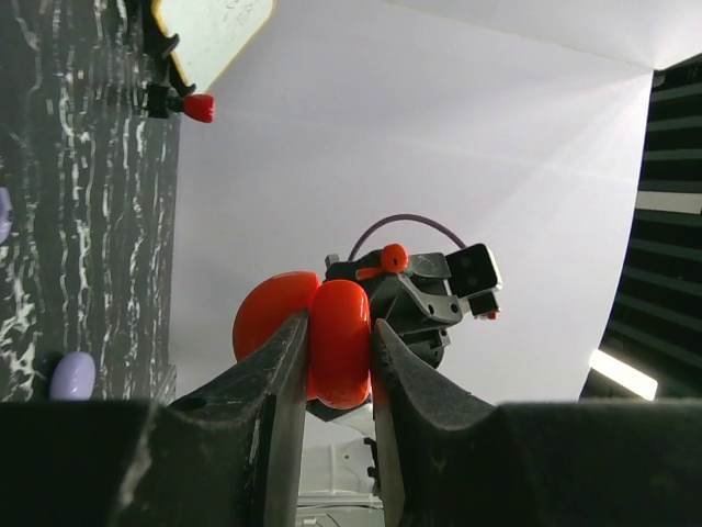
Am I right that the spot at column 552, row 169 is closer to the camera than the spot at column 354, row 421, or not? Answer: no
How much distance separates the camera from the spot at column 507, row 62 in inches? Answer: 33.0 inches
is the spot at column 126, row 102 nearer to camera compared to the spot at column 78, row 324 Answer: no
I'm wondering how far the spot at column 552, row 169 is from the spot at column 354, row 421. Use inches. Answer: 27.1 inches
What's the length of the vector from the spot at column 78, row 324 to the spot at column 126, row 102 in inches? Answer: 9.3 inches
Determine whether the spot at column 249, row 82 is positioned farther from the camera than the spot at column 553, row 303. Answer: no
